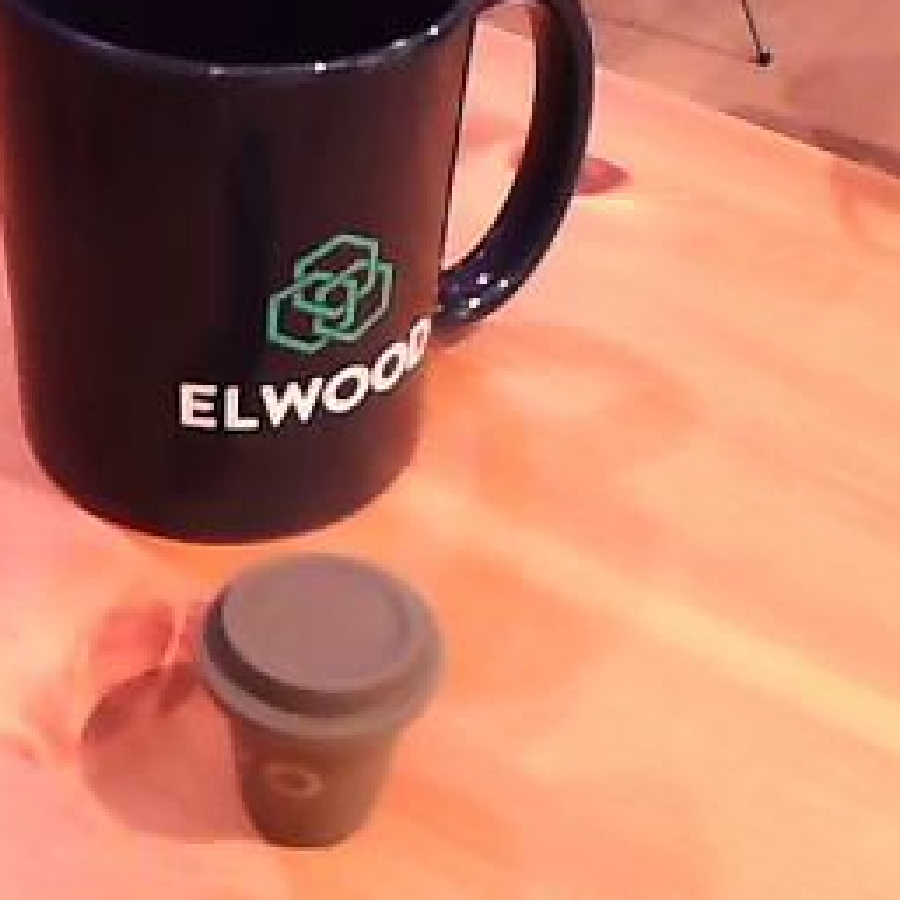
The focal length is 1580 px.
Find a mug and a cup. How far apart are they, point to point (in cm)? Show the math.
Mug: pixel (225, 26), depth ≈ 30.1 cm
Cup: pixel (320, 649), depth ≈ 22.7 cm
Difference in the image plane ≈ 11.9 cm
Depth difference = 30.1 - 22.7 = 7.4 cm
Distance = √(difference in the image plane² + depth difference²) = √(11.9² + 7.4²) = 14.0 cm
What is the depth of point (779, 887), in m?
0.255
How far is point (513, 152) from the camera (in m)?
0.400
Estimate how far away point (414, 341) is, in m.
0.290
